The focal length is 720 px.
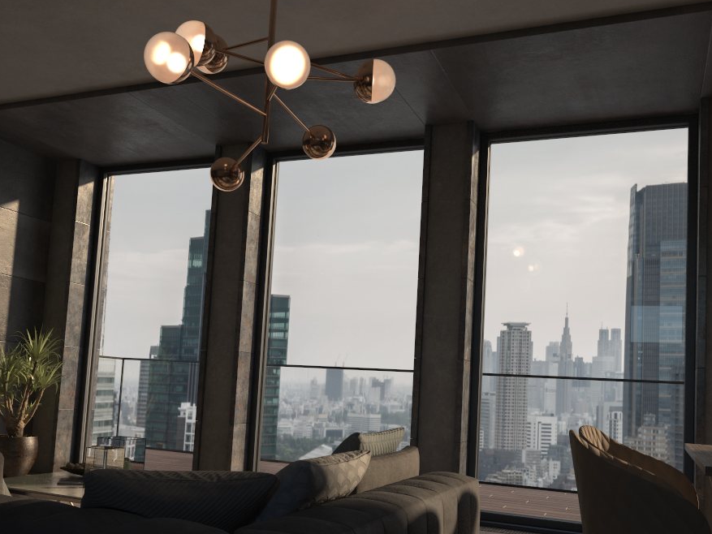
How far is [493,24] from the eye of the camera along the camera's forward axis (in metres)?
4.23

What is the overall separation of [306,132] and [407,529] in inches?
97.1

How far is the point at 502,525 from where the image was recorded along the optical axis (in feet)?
16.6

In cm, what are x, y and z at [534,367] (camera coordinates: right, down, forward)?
(133, 75, 530)

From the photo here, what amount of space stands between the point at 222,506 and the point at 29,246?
5630 millimetres

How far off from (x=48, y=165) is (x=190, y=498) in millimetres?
5967

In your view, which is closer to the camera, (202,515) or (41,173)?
(202,515)

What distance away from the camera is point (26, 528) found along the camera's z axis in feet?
5.44

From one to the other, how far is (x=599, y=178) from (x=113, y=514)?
179 inches

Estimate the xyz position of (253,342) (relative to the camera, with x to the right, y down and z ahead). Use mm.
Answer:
(-886, 658, 6164)

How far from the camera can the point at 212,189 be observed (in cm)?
669

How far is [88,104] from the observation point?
5.60 meters

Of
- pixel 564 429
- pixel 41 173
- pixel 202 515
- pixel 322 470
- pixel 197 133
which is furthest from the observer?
pixel 41 173

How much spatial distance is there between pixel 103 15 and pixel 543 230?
334 cm

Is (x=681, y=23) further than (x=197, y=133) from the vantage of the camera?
No

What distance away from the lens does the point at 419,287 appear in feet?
17.9

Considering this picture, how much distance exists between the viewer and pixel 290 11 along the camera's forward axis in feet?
13.8

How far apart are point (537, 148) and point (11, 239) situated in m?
4.70

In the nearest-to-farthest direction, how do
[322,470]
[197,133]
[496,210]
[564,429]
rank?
1. [322,470]
2. [564,429]
3. [496,210]
4. [197,133]

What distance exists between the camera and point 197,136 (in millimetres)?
6194

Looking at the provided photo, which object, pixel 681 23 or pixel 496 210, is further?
pixel 496 210

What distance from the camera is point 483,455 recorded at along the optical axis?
17.5 feet

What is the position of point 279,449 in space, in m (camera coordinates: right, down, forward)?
(-0.65, 1.54, 5.96)
